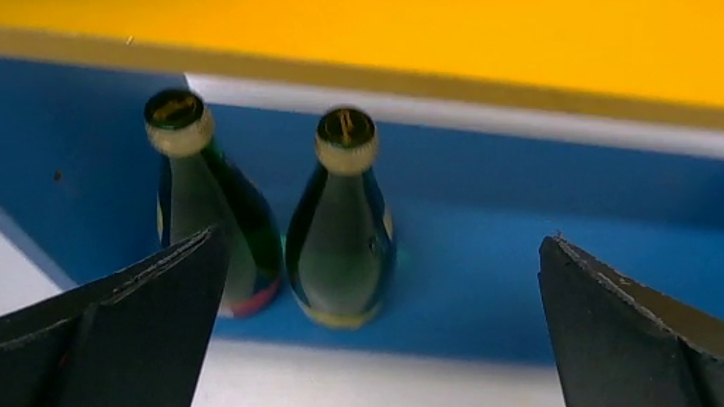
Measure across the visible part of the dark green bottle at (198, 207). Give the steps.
Real span: about 5.5 cm
Edge pixels: (158, 233), (245, 177)
Apparent span = sqrt((245 - 158)^2 + (233 - 177)^2) = 103 px
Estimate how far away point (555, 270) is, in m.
0.13
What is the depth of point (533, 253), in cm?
42.7
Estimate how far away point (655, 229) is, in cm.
45.1
